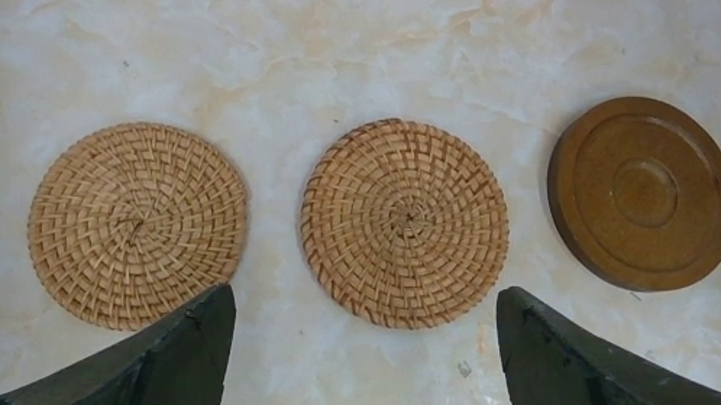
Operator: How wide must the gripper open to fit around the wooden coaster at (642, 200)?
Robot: 10.9 centimeters
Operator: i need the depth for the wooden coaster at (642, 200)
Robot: 30.9 centimeters
